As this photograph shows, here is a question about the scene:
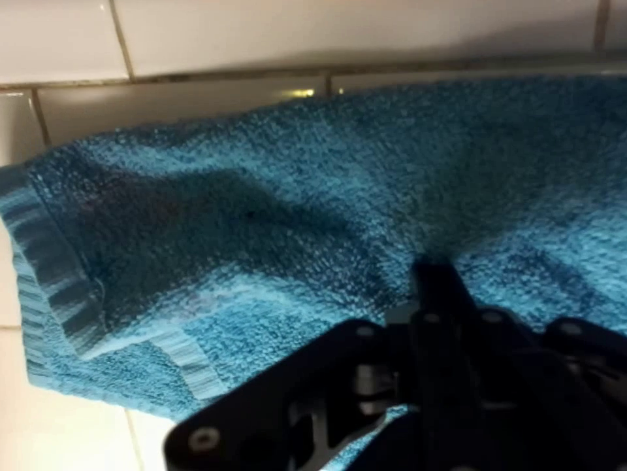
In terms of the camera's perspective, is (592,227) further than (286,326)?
No

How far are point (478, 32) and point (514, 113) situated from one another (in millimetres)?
27

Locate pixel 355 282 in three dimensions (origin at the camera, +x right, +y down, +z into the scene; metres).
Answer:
(0.014, 0.016, 0.158)

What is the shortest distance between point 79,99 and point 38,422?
0.172 m

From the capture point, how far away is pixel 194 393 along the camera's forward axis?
19.2cm

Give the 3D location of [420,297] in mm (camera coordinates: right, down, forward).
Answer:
(31, 18, 139)

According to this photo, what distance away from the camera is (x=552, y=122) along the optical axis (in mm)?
141

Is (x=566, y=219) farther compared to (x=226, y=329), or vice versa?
(x=226, y=329)

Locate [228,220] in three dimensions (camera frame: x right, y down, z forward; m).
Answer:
(-0.028, -0.005, 0.165)

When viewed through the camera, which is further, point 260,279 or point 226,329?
point 226,329

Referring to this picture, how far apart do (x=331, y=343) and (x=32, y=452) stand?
0.234 meters

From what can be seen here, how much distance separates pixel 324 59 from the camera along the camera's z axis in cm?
15.8

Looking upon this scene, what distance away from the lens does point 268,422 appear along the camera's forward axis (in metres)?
0.091

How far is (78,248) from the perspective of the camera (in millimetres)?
173

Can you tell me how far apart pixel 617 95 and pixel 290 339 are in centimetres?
13.3

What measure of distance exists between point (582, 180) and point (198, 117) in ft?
0.426

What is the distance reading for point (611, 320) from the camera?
0.152 m

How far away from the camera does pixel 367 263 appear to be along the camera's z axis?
158 millimetres

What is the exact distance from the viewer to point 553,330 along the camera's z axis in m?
0.120

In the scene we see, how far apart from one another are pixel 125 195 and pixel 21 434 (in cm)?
17.3

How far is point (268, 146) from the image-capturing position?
6.16 inches
